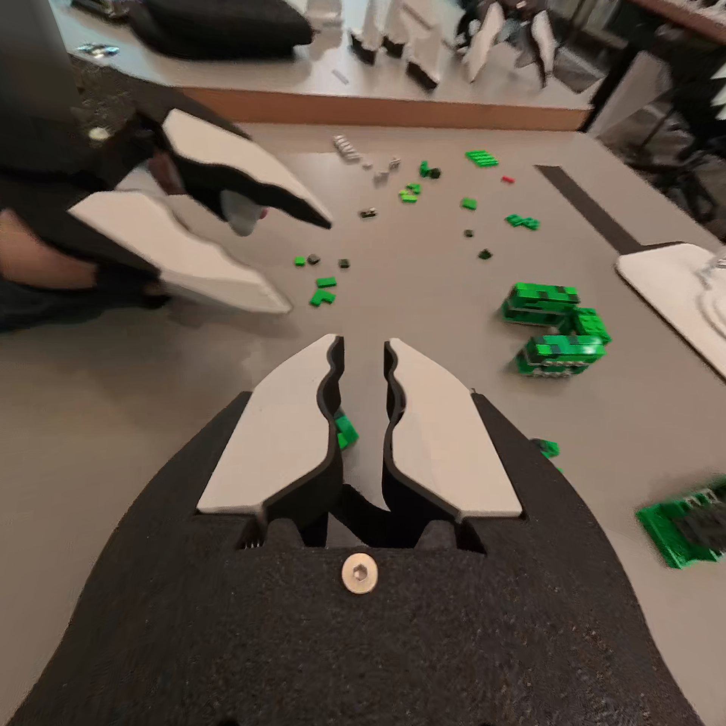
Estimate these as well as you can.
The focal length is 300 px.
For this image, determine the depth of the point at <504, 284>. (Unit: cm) 29.2
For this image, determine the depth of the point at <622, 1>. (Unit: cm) 128.9
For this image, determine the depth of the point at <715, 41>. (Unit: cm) 111.9
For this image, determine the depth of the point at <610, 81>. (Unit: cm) 161.7
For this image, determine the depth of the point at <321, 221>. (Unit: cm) 17.8
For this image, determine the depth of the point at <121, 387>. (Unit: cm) 18.7
